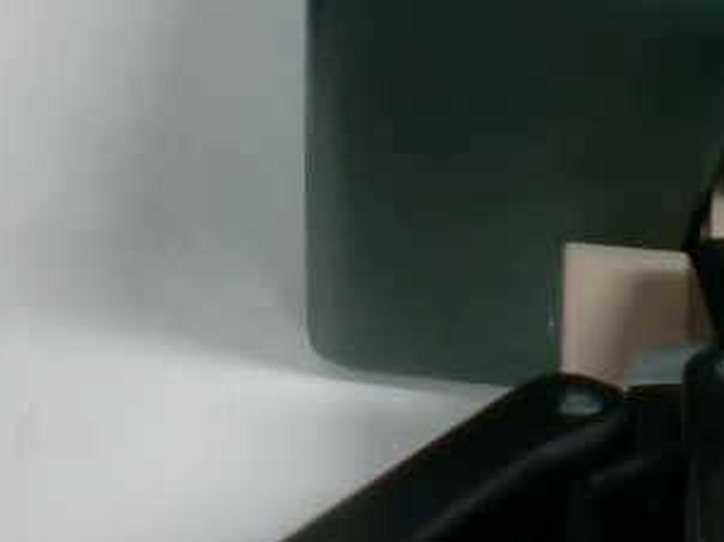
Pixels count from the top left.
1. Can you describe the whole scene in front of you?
A large, smooth, dark green object with a rounded lower corner fills the upper right of the view, set against a plain white or grey background. Black gripper parts reach in from the bottom right, next to a beige, squarish piece. The image is a little blurry, and soft shadows fall on the pale surface.
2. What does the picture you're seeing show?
It shows a dark green object with a rounded corner against a pale surface, with a beige block-like piece and black gripper parts at the lower right.
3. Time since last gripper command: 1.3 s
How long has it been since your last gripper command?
1.3 s
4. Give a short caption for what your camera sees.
Black gripper beside a dark green object
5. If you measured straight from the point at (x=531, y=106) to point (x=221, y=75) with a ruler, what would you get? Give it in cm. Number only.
18.3
